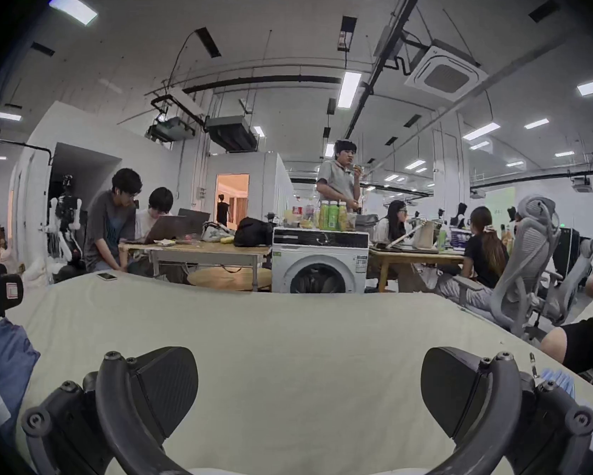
Can you tell me whether the spot at [150, 222] or the spot at [438, 204] is closer to the camera?

spot at [150, 222]

For this image, determine the depth of the spot at [227, 94]. Use metres. Number only.

5.10

Estimate depth: the spot at [364, 275]. Use metres. Number only.

1.18

Which of the spot at [152, 120] and the spot at [188, 269] is at the greater distance from the camera?

spot at [152, 120]

Estimate depth: the spot at [279, 180]. Use metres. Number only.

6.57

In the actual world, the spot at [150, 222] is how far from the spot at [227, 94]? Use metres. Number only.

5.78

Checking: how far is the spot at [188, 269] from the spot at [438, 204]? Use metres. Number only.

6.60

